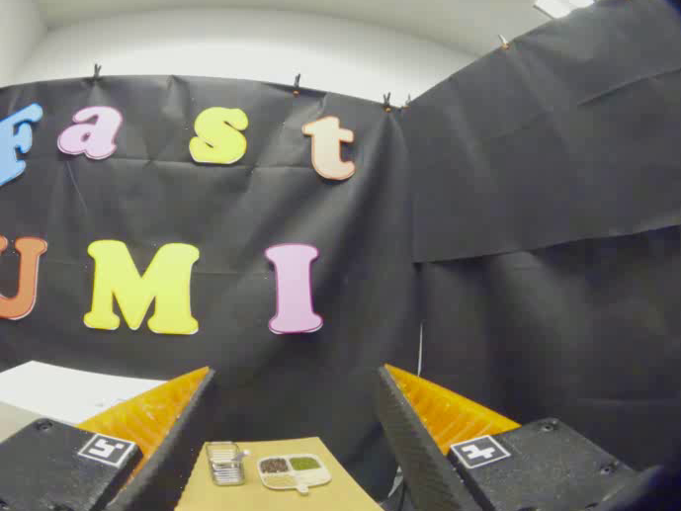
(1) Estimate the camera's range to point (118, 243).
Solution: 79.0 centimetres
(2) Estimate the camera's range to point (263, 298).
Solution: 95.0 centimetres
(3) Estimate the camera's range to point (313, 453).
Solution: 75.9 centimetres
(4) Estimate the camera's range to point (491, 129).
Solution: 87.5 centimetres
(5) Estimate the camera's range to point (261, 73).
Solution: 115.3 centimetres
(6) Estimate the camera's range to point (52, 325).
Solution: 65.0 centimetres
